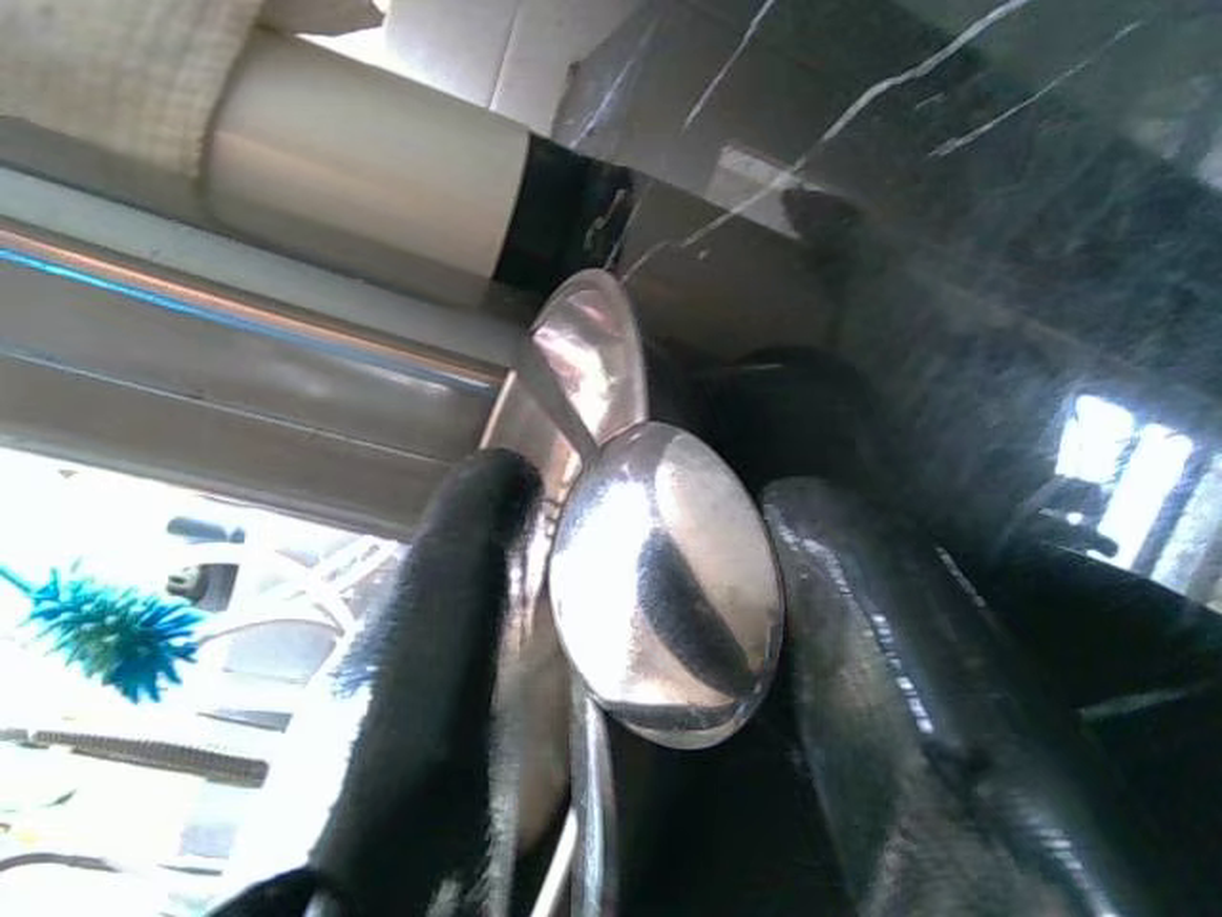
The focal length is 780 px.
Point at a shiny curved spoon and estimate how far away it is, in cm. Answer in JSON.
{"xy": [663, 581], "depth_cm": 9.9}
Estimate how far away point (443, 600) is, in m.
0.066
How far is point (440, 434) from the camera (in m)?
0.334
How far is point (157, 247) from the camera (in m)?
0.281
